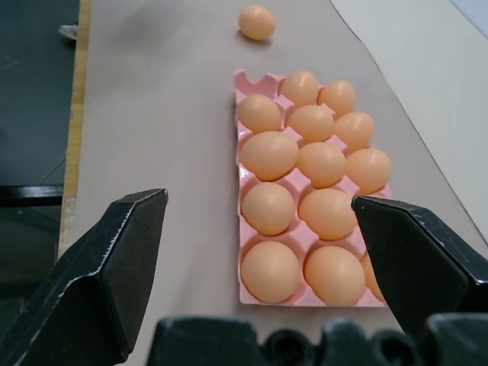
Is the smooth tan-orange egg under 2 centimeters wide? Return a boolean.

False

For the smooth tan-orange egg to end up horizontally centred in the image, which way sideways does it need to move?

left

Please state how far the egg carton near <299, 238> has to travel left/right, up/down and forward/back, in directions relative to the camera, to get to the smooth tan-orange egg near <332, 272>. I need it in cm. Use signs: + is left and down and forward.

-1.9, +2.0, -1.6

